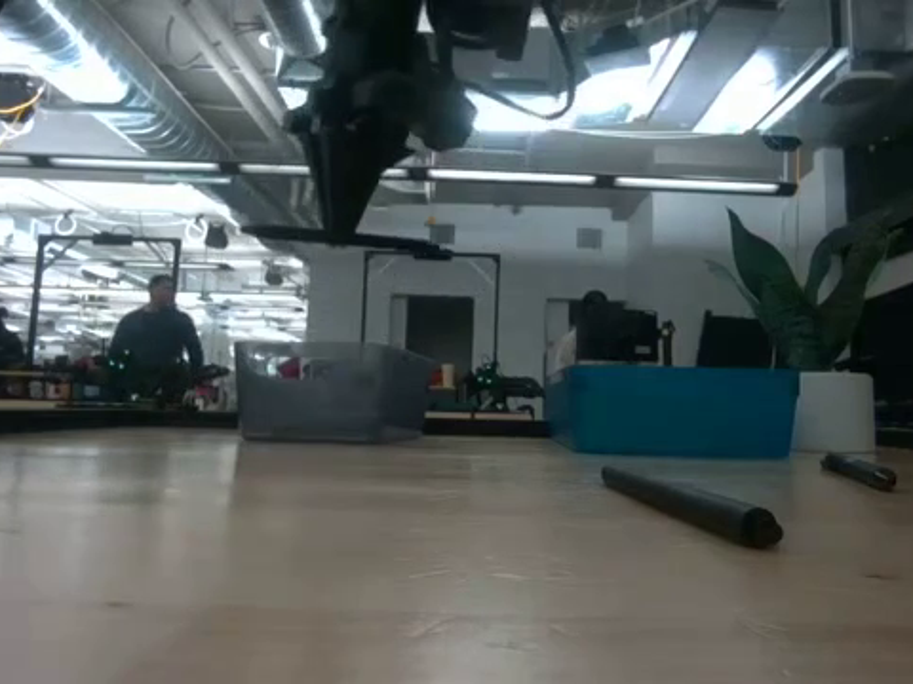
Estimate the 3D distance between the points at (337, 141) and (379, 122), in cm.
2.9
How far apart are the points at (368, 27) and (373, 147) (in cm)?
7.4
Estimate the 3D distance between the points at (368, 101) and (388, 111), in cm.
1.2
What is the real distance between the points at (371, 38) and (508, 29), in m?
0.09
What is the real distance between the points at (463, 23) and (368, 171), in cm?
11.7
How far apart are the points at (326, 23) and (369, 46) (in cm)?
4.8
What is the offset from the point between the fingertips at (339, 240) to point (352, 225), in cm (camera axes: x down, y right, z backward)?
-0.9, 1.1, 0.8
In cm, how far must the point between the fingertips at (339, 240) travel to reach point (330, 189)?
3.9
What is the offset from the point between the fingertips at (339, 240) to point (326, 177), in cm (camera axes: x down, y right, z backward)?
-3.7, -0.3, 2.5
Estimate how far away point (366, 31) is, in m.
0.39
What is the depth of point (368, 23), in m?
0.39
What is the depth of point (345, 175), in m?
0.41
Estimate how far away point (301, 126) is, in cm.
49.1
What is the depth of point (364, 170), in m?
0.42
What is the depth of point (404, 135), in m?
0.41
